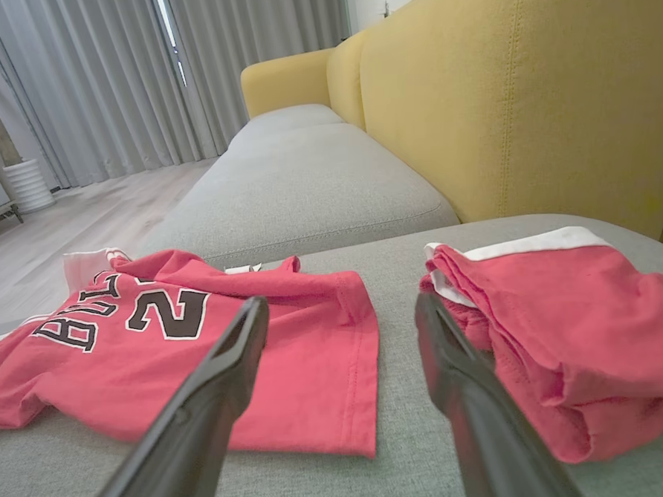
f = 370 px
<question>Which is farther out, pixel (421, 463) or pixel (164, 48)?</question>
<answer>It would be pixel (164, 48).</answer>
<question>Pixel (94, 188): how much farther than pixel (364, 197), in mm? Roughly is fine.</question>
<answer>The gap is 2632 mm.</answer>
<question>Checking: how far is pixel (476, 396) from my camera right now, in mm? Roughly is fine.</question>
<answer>Pixel (476, 396) sits about 73 mm away.</answer>
